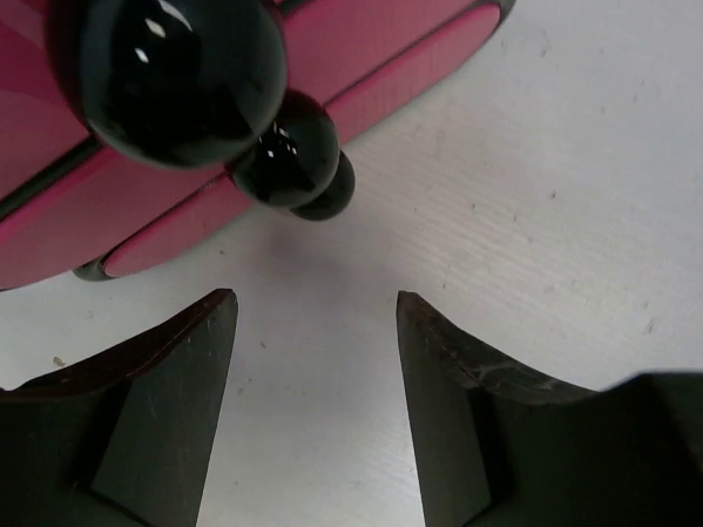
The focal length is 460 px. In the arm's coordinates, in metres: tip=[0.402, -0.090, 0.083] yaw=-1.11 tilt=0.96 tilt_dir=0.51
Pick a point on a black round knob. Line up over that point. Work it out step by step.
Black round knob: at (288, 168)
Going straight down, the gripper lands at: (328, 295)
Error right in the picture ≈ -0.002 m
Error up in the picture ≈ 0.034 m
Picture right, in the arm's axes = (cos(yaw), sin(yaw)) = (cos(-1.11), sin(-1.11)) = (0.445, -0.896)
Picture up, in the arm's axes = (-sin(yaw), cos(yaw)) = (0.896, 0.445)
Move = error right * picture right + error up * picture up = -0.002 * (0.445, -0.896) + 0.034 * (0.896, 0.445) = (0.030, 0.017) m
Goal = tip + move = (0.402, -0.090) + (0.030, 0.017) = (0.432, -0.073) m
Distance to move = sqrt(0.030^2 + 0.017^2) = 0.034 m
Lined up before moving (within 0.02 m)? 0.034 >= 0.02, so no
